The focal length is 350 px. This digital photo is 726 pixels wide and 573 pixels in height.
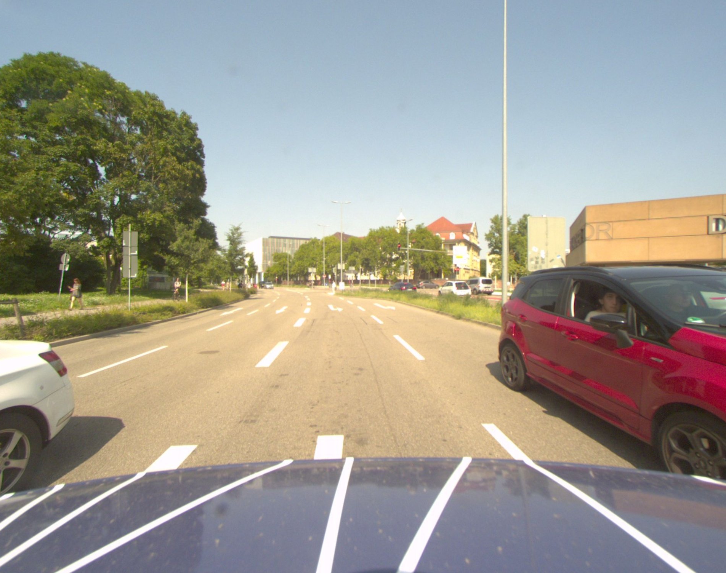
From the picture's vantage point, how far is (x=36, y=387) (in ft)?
8.94

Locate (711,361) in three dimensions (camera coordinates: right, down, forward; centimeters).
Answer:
(230, 50, 240)

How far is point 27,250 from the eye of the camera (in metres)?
8.20

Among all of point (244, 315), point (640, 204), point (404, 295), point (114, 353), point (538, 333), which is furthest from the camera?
point (640, 204)

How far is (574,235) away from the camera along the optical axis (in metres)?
37.3

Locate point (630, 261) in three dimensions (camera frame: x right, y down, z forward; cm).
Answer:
(2087, -196, 2818)

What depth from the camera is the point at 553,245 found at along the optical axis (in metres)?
10.4

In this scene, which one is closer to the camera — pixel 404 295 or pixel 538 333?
pixel 538 333

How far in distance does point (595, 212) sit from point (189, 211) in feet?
110

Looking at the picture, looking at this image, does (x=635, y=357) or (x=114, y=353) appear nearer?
(x=635, y=357)

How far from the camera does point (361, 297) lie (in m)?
31.2

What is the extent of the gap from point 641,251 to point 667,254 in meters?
1.60

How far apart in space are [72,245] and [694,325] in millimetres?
31356

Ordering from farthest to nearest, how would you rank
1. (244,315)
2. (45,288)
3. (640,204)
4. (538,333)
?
(45,288)
(640,204)
(244,315)
(538,333)

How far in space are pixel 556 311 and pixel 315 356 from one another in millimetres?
5269

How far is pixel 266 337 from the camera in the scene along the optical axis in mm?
10637

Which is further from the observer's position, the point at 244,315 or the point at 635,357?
the point at 244,315

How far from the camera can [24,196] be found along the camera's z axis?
26.0 ft

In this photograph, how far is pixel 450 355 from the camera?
757 centimetres

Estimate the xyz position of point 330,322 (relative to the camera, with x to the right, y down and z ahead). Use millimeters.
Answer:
(-1382, 1474, 14242)

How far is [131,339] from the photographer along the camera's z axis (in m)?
10.7

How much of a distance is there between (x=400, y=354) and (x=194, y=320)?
12.5 m

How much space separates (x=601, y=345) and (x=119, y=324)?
14171 millimetres
